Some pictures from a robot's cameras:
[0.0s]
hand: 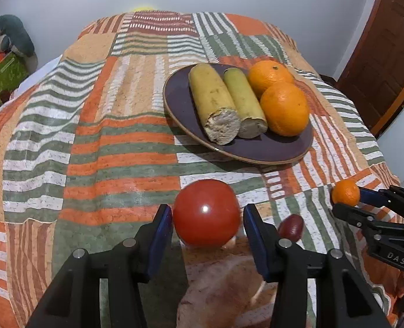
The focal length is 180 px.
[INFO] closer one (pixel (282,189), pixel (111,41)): pixel (282,189)
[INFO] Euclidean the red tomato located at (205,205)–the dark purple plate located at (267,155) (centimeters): 9.5
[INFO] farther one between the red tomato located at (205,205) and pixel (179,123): pixel (179,123)
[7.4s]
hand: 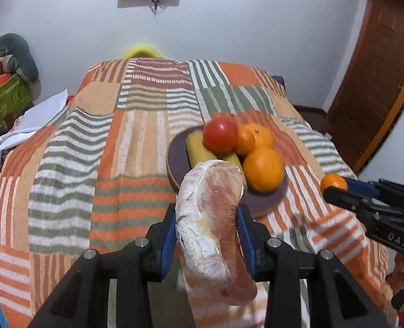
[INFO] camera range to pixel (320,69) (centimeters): 139.7
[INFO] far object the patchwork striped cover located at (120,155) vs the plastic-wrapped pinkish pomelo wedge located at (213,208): patchwork striped cover
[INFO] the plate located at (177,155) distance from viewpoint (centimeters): 25.8
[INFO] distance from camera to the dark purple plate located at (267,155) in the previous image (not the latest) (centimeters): 16.4
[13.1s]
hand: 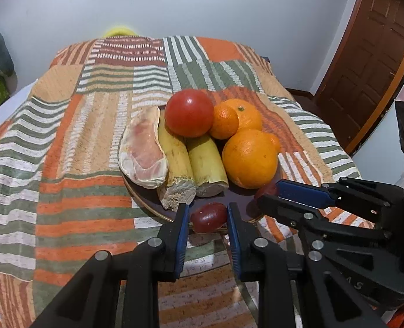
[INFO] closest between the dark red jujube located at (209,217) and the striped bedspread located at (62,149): dark red jujube
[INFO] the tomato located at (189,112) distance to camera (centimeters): 15.2
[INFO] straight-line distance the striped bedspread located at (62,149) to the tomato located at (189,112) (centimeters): 16.4
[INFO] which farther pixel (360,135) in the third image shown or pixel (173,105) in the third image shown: pixel (360,135) in the third image shown
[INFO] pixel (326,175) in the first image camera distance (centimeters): 17.8
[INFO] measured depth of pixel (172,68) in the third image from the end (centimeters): 26.4
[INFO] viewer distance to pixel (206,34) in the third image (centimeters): 104.9
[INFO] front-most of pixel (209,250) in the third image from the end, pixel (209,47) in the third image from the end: pixel (209,250) in the third image from the end
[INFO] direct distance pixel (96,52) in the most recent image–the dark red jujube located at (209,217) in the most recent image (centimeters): 44.8
